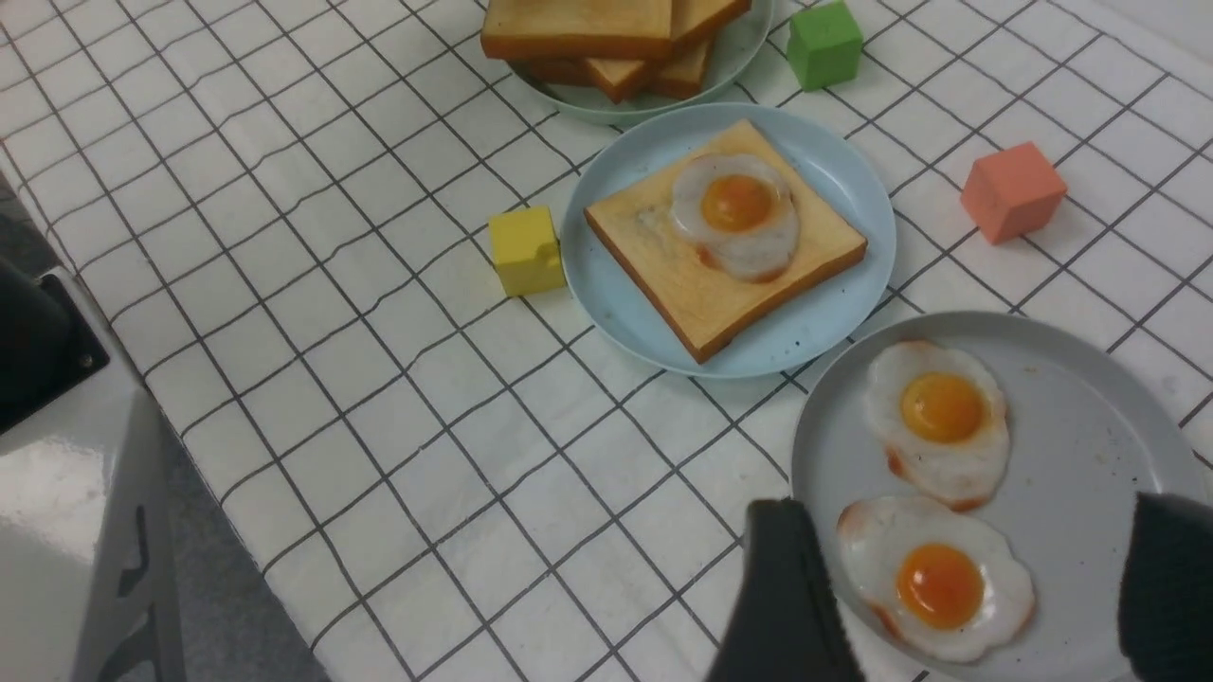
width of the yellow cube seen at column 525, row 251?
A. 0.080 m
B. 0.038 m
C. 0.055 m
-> B. 0.038 m
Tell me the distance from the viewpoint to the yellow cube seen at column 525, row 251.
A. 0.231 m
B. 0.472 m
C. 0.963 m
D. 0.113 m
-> B. 0.472 m
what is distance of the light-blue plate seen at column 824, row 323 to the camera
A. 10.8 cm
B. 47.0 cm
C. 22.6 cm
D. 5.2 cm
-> B. 47.0 cm
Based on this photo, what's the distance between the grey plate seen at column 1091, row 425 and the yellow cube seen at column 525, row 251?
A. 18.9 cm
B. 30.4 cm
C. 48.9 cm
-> B. 30.4 cm
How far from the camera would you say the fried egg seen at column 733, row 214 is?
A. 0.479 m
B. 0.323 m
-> A. 0.479 m
